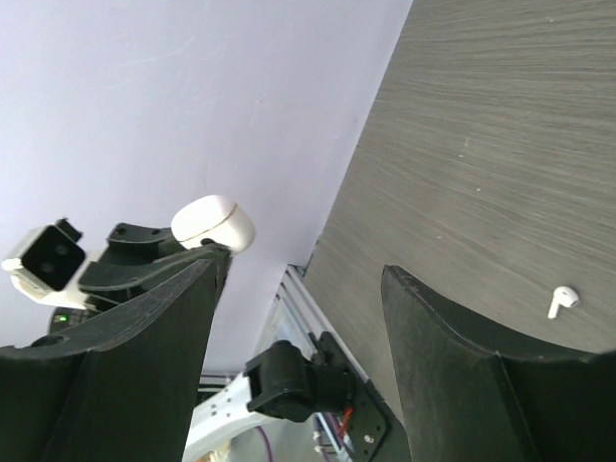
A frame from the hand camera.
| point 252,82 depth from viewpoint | 658 mm |
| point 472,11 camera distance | 508 mm |
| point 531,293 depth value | 365 mm |
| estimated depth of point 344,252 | 656 mm |
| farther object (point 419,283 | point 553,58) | point 553,58 |
